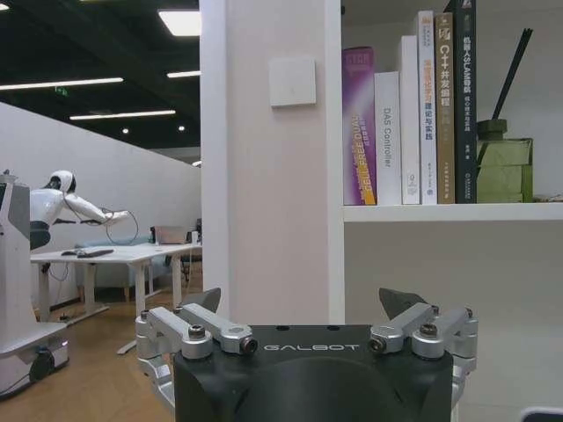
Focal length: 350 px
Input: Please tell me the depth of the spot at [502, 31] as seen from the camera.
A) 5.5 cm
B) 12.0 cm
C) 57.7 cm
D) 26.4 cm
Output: C
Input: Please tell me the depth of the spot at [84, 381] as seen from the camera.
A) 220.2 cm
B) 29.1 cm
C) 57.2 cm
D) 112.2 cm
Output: A
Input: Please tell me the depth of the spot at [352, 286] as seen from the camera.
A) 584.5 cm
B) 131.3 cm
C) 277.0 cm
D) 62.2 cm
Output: D
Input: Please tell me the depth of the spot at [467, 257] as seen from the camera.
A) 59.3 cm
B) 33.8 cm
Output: A
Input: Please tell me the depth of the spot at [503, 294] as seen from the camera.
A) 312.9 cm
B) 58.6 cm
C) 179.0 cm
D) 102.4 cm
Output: B
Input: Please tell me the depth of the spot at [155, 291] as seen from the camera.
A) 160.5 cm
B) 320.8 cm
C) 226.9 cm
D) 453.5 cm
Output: D
